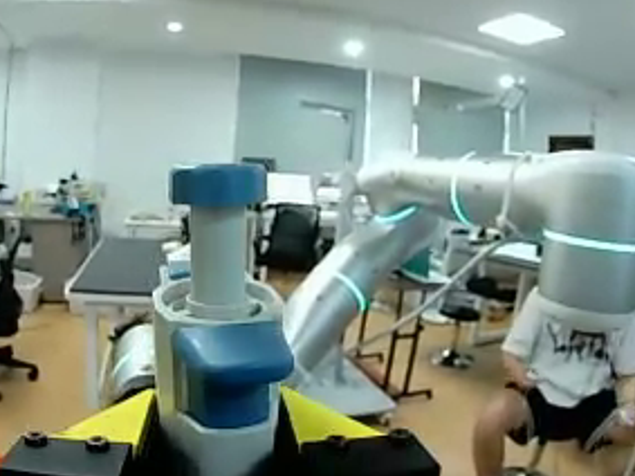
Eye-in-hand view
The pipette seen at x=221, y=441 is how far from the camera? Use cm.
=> 8.4
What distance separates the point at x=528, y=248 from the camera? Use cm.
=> 354.2
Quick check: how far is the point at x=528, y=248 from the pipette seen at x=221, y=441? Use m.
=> 3.859
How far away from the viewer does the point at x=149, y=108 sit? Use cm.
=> 487.0
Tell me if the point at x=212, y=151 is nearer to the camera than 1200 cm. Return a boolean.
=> True
